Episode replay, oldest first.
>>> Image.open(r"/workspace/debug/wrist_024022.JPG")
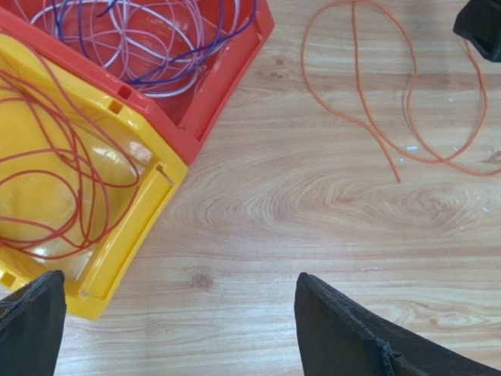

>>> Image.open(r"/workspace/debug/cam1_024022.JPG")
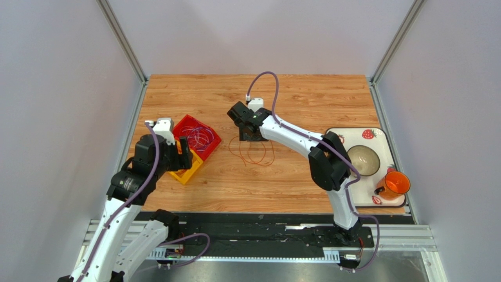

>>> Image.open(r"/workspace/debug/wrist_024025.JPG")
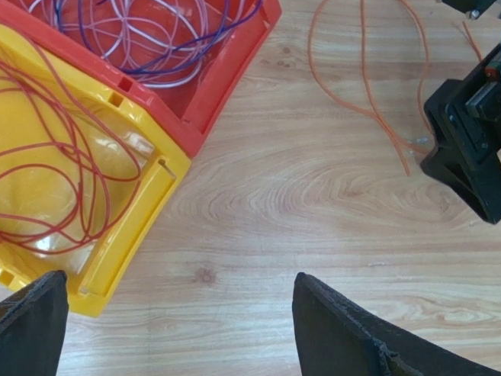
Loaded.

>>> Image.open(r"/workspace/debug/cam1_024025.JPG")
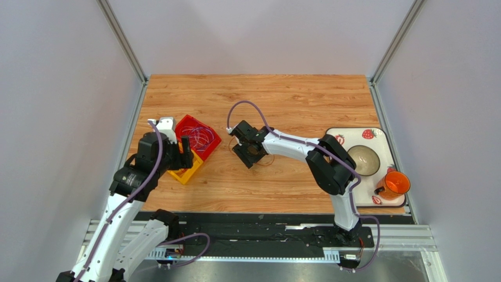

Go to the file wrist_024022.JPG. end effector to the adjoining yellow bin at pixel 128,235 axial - 0.116 m
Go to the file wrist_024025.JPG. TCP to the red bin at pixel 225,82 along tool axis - 0.200 m
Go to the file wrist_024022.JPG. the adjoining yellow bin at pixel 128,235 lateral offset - left: 0.035 m
